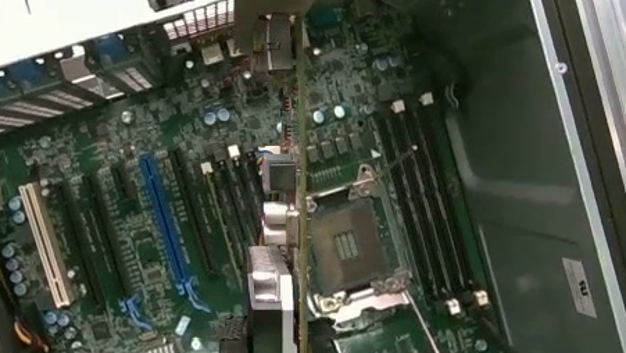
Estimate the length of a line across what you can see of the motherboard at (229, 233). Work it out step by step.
Actual span ≈ 32.1 cm
Endpoints: (9, 282), (459, 182)
Apparent span = √((459 - 9)² + (282 - 182)²) = 461 px
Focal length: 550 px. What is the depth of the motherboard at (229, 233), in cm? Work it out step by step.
Depth = focal length · actual span / apparent span = 550 · 32.1 / 461 = 38.3 cm
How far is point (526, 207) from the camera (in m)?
0.312
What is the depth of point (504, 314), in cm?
38.2
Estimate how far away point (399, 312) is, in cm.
38.6
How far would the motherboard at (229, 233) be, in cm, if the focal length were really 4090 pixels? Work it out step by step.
Depth = focal length · actual span / apparent span = 4090 · 32.1 / 461 = 284.8 cm
